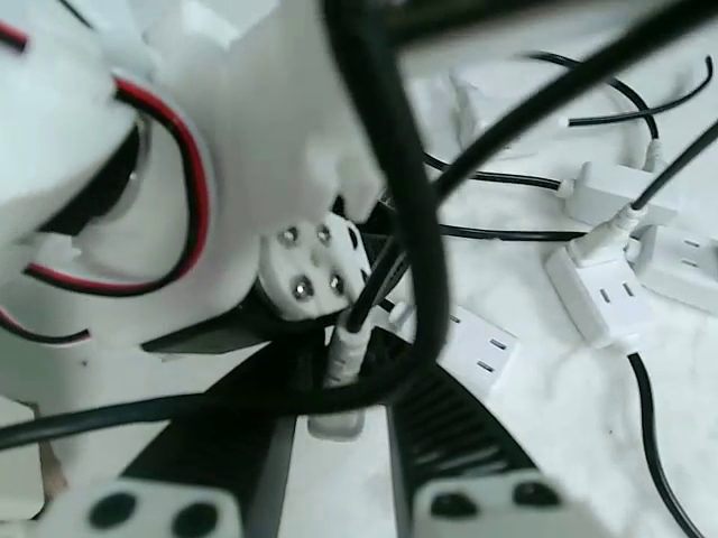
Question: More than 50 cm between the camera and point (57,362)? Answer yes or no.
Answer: no

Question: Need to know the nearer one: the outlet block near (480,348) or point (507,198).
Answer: outlet block near (480,348)

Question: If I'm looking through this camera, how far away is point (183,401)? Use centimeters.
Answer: 9.6

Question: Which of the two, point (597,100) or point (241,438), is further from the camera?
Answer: point (597,100)

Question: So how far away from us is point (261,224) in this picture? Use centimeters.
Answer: 8.7

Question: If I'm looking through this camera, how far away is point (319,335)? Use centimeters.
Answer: 13.0

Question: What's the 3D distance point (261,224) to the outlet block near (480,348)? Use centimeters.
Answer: 14.5

